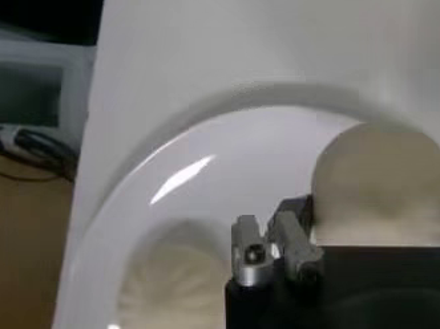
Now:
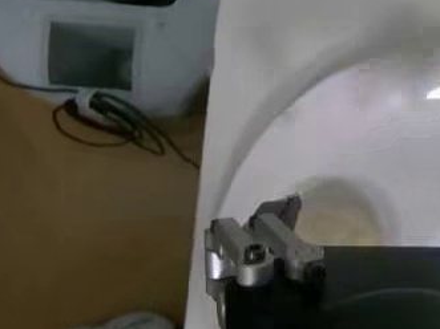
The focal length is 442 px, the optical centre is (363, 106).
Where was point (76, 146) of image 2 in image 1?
[4, 182]
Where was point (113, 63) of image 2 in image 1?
[44, 99]
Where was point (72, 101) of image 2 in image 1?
out of view
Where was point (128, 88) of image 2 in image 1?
[55, 125]
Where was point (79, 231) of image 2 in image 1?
[2, 269]
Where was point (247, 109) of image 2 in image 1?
[116, 156]
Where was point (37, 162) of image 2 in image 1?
out of view
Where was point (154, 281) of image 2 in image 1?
hidden
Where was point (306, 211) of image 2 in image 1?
[161, 248]
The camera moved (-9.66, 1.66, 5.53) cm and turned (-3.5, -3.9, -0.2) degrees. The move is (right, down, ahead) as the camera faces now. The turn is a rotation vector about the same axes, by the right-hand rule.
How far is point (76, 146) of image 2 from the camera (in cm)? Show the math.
In image 1: (4, 182)
Lens distortion: too large to triangulate
Depth by eye ≈ 107.4 cm
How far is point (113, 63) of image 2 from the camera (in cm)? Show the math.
In image 1: (44, 99)
Lens distortion: too large to triangulate
Depth by eye ≈ 87.7 cm
